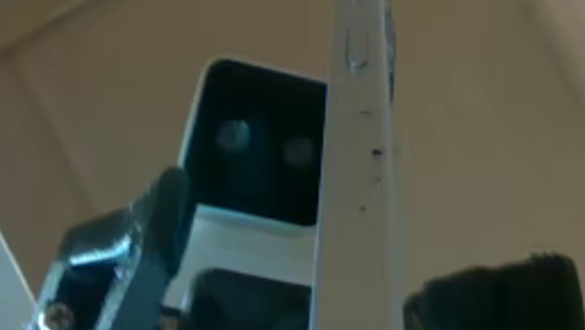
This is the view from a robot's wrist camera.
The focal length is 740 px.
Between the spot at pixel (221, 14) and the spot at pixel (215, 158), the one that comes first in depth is the spot at pixel (215, 158).
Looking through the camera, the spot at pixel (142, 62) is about 93.7cm away.
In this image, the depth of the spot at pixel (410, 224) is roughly 85.8cm.
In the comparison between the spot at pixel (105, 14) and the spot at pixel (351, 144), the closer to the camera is the spot at pixel (351, 144).
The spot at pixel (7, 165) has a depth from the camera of 99.3cm.
